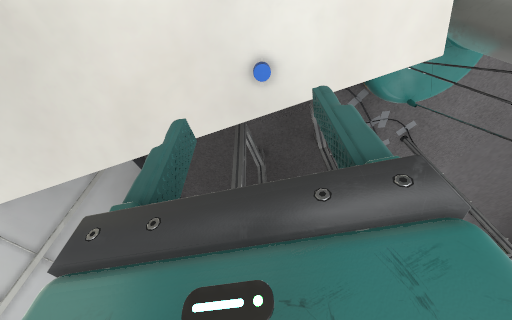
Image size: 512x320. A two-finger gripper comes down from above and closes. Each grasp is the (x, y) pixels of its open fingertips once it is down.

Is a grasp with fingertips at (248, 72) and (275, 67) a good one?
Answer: Yes

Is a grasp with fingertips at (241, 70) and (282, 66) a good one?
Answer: Yes

